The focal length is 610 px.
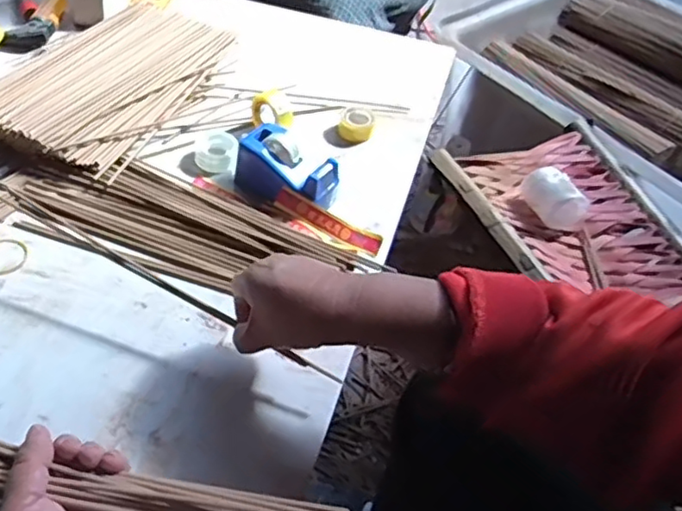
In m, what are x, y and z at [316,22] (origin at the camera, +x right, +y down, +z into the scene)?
(-0.040, -0.317, 0.852)

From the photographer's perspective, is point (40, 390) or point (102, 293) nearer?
point (40, 390)

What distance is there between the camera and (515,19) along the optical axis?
3.941ft

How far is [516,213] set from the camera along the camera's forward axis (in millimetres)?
870

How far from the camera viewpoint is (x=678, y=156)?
105.7cm

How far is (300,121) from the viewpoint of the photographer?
70.0 cm

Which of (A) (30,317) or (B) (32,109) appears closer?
(A) (30,317)

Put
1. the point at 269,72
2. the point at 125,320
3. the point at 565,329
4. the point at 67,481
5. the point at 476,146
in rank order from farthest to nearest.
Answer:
the point at 476,146 > the point at 269,72 > the point at 125,320 > the point at 565,329 > the point at 67,481

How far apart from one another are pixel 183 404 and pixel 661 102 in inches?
36.27

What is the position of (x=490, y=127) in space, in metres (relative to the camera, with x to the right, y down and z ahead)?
(0.234, -0.214, 1.116)

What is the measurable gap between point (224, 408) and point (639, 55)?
968 millimetres

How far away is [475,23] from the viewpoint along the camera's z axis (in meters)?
1.16

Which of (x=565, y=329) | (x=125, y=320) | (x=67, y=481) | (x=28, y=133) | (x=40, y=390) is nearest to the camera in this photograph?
(x=67, y=481)

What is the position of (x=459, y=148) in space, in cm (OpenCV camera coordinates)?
(18.5, -18.1, 111.3)

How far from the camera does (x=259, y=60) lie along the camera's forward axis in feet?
2.47

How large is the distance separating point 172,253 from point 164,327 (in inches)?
3.18

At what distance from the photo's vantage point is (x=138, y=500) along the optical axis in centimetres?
33.6

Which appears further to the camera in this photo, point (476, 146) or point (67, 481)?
point (476, 146)

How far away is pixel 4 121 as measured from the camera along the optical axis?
1.911 ft

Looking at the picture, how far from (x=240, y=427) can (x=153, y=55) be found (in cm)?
46.8

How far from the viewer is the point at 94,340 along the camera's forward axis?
0.48m

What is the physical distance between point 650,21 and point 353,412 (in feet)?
2.65

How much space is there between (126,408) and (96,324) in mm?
84
